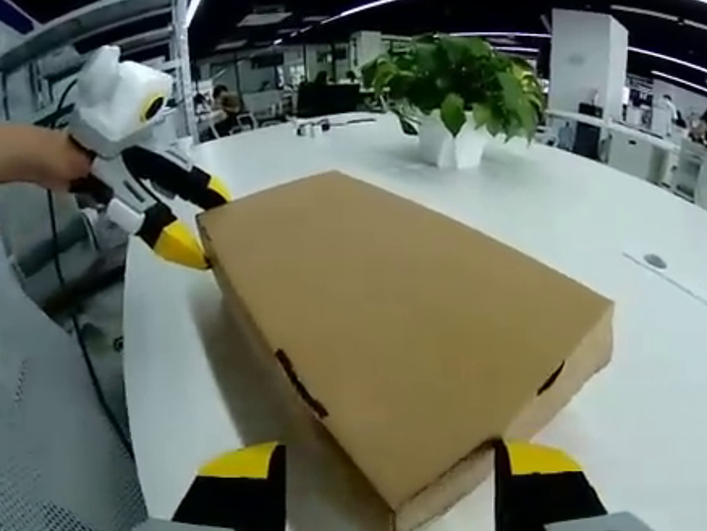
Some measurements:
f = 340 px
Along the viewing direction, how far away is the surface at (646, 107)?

I'd say 333.3 centimeters.

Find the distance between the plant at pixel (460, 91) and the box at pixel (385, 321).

They're about 56.1 centimeters apart.

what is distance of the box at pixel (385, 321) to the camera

Maybe 14.7 centimeters.

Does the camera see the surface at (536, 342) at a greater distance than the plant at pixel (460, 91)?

No.

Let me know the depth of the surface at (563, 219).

Estimated at 45.3 centimeters.

